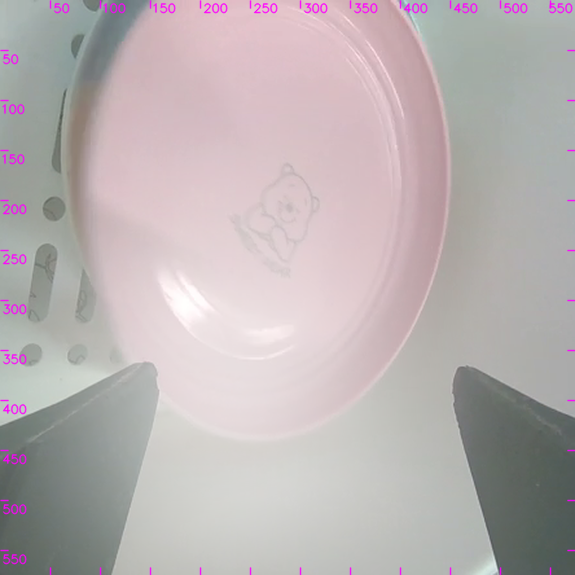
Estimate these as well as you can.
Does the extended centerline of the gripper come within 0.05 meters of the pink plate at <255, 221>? Yep.
